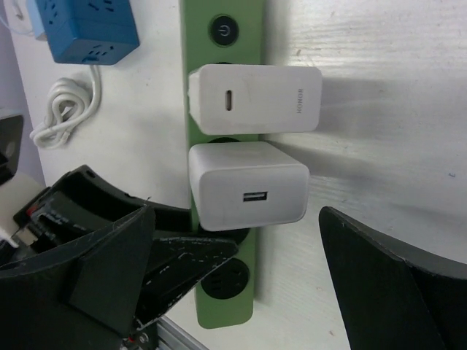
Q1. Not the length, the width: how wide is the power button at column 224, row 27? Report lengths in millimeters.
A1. Close to 16 millimeters.

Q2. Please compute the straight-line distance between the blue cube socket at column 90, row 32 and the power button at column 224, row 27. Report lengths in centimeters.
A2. Just about 14.1 centimeters.

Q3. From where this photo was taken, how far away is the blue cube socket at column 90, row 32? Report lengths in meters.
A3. Maybe 0.235 meters.

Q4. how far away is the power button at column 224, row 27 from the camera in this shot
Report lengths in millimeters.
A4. I'd say 162 millimeters.

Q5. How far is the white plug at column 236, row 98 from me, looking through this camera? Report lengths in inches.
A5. Somewhere near 4.7 inches.

